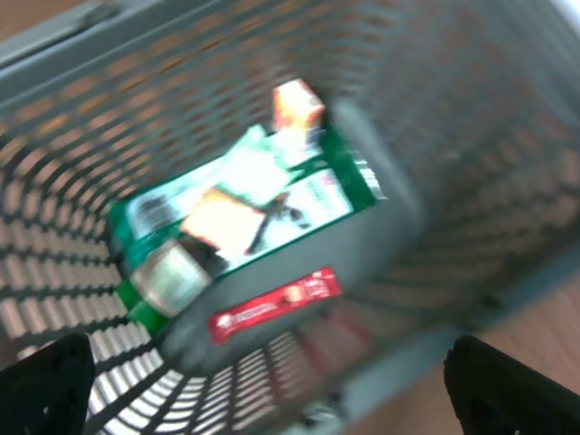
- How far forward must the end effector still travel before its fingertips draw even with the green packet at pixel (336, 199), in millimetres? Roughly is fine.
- 371 mm.
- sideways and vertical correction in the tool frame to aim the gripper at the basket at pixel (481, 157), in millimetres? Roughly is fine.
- 201 mm right, 38 mm down.
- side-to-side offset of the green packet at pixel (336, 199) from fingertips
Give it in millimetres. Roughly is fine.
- 86 mm right.
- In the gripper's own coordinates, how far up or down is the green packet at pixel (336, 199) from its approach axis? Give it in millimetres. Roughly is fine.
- 120 mm down.
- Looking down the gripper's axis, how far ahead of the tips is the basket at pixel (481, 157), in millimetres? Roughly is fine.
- 283 mm.
